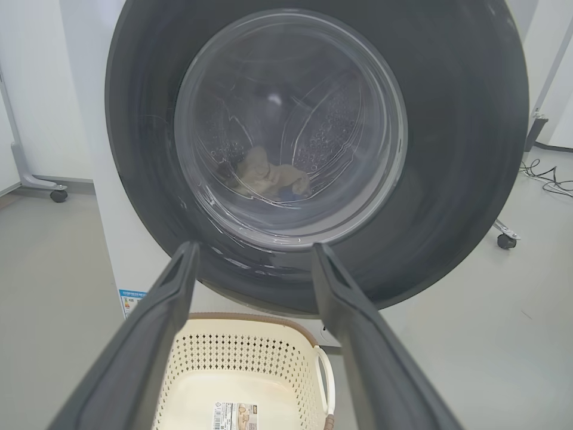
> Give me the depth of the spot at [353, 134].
approx. 17.7 in
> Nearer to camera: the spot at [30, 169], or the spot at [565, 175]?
the spot at [30, 169]
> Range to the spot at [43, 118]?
approx. 41.4 in
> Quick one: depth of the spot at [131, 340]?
approx. 2.5 in
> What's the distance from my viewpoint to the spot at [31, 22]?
approx. 34.6 in
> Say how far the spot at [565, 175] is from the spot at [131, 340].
approx. 113.6 in
